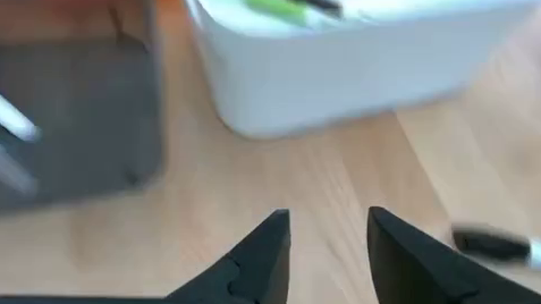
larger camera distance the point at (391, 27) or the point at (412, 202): the point at (412, 202)
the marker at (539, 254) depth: 18 cm
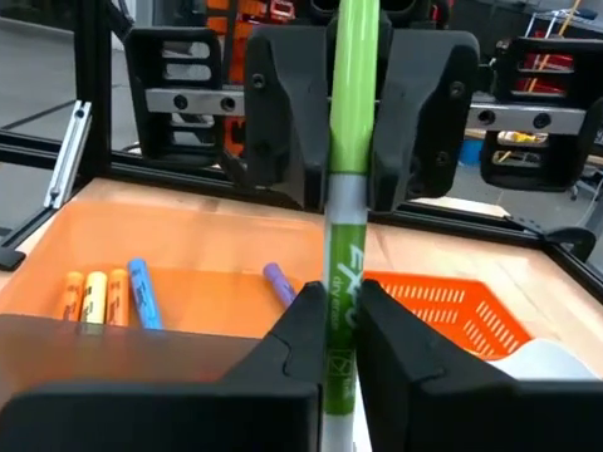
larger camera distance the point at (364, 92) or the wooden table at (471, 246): the wooden table at (471, 246)
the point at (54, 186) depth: 49 cm
